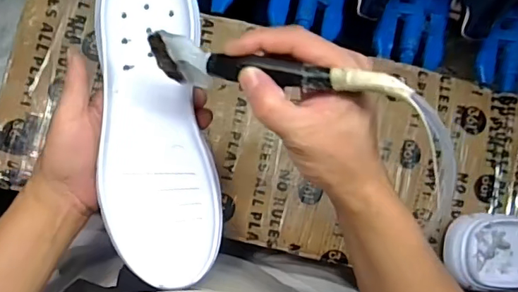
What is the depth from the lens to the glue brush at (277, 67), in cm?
32.0
